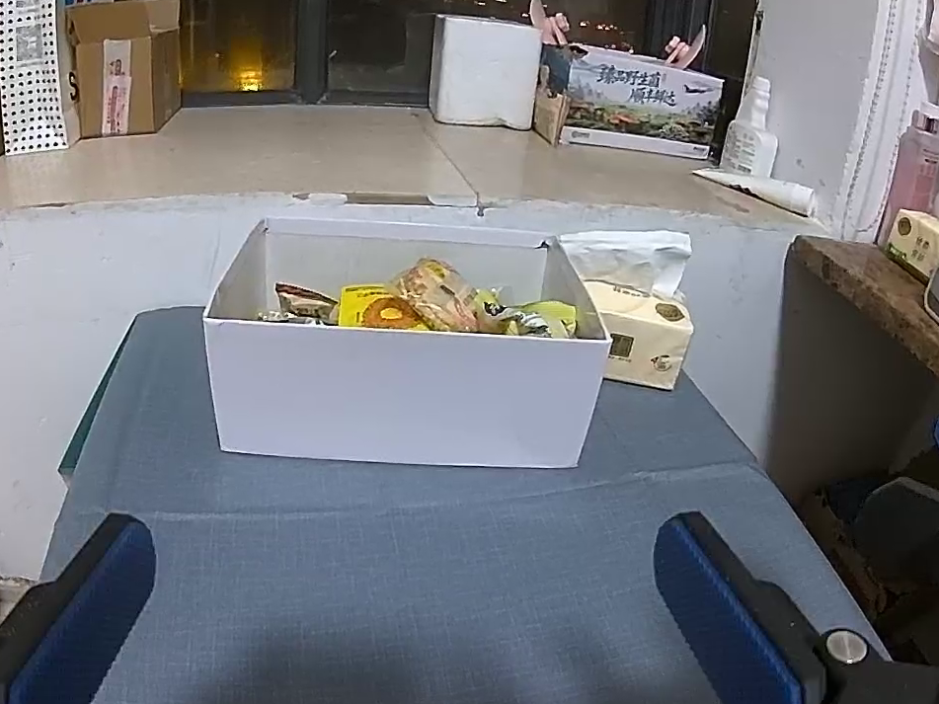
The width of the white box is 0.283 meters.
Relative to the camera, the blue-grey table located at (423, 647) sits at a depth of 0.326 meters.
The white box has a depth from the camera of 0.425 meters.
The distance of the white box located at (399, 393) from the blue-grey table is about 0.175 meters.
